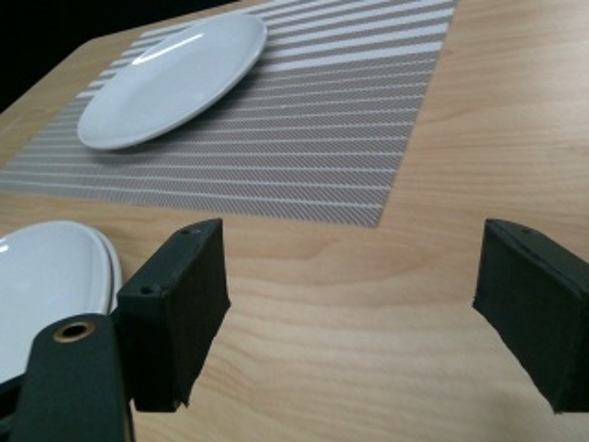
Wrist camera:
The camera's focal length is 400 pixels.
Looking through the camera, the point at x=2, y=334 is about 253 millimetres away.
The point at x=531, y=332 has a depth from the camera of 79 millimetres.
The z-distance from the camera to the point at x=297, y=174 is 245 millimetres.
